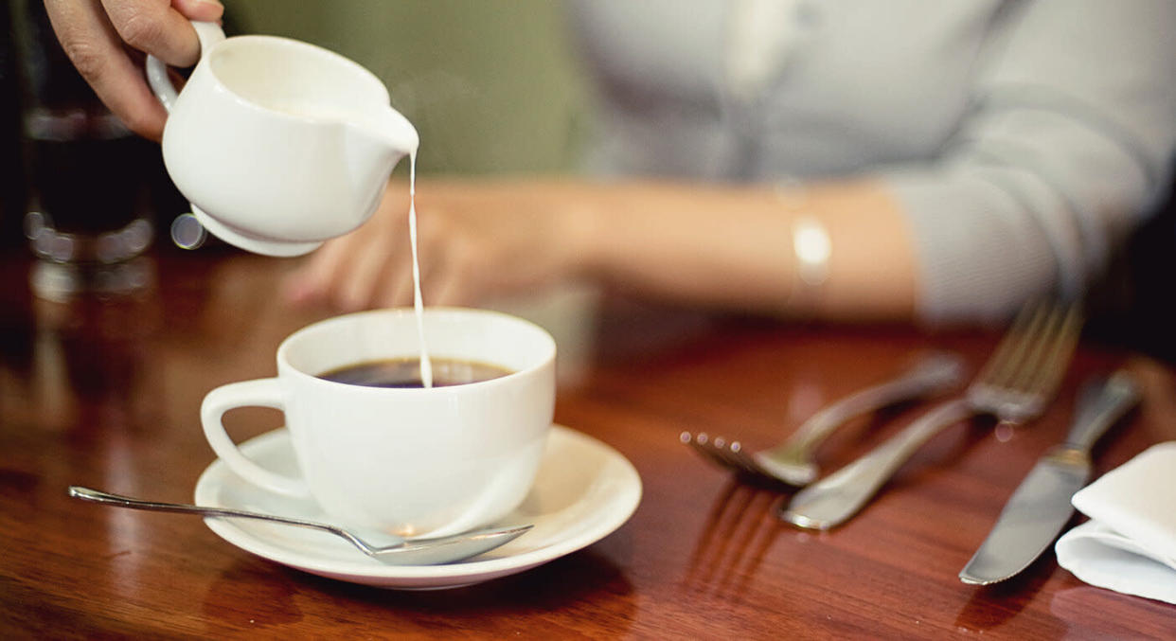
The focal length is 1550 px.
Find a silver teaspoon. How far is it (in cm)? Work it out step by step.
Pixel: (380, 553)
Endpoints: (69, 493), (528, 528)
Span in the image = sqrt((528 - 69)^2 + (528 - 493)^2) = 460 px
Actual span: about 13.8 cm
Distance = focal length * actual span / span in the image = 1550 * 13.8 / 460 = 46.5 cm
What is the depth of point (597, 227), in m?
0.82
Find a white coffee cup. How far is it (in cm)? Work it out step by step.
Pixel: (402, 425)
Endpoints: (204, 432), (550, 414)
Span in the image = sqrt((550 - 204)^2 + (432 - 414)^2) = 346 px
Actual span: about 10.7 cm
Distance = focal length * actual span / span in the image = 1550 * 10.7 / 346 = 47.9 cm
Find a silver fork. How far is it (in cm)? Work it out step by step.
Pixel: (987, 394)
Endpoints: (793, 524), (1081, 324)
Span in the image = sqrt((1081 - 793)^2 + (524 - 324)^2) = 351 px
Actual span: about 14.7 cm
Distance = focal length * actual span / span in the image = 1550 * 14.7 / 351 = 64.9 cm
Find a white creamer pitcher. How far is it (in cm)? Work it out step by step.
Pixel: (278, 140)
Endpoints: (151, 88), (387, 178)
Span in the image = sqrt((387 - 151)^2 + (178 - 88)^2) = 253 px
Actual span: about 7.7 cm
Distance = focal length * actual span / span in the image = 1550 * 7.7 / 253 = 47.2 cm
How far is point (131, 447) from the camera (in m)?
0.57
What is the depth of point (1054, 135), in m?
0.84
